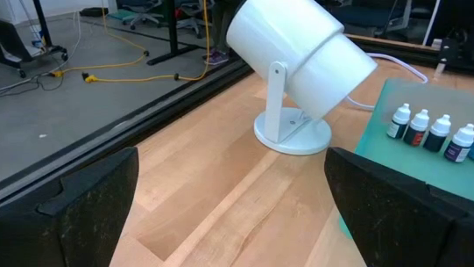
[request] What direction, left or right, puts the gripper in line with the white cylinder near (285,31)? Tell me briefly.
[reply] The white cylinder near (285,31) lies to the gripper's right.
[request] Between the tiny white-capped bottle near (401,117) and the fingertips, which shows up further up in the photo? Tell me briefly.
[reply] In the photo, the tiny white-capped bottle near (401,117) appears further up.
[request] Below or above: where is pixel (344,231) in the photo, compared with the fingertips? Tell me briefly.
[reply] Pixel (344,231) appears below the fingertips in the photo.
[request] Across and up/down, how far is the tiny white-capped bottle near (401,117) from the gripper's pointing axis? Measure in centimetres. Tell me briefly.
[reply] You'd move 24.7 cm to the right and 8.0 cm down.
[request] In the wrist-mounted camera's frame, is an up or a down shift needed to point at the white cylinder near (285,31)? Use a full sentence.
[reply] In this camera frame, the fingers aim at the white cylinder near (285,31) once they move up.
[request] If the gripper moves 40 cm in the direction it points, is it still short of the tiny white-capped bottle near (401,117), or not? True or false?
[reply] false
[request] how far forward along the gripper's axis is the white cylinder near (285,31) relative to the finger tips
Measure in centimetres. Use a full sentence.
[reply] Moving straight along its axis, the tool tip reaches the level of the white cylinder near (285,31) after 21.6 cm.
